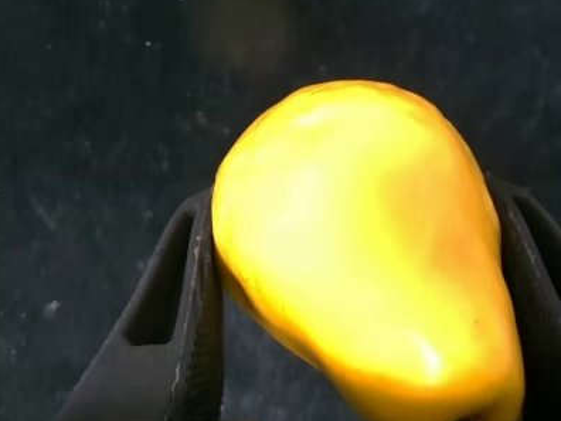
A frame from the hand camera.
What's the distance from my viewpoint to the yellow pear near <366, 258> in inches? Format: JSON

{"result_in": 3.1}

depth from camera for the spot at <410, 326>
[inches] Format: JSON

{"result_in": 2.9}

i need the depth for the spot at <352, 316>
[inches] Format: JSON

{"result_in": 3.1}

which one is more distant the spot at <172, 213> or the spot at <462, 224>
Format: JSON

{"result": "spot at <172, 213>"}

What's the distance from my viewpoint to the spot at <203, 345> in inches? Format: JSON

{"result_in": 3.5}

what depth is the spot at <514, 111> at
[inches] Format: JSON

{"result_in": 6.9}

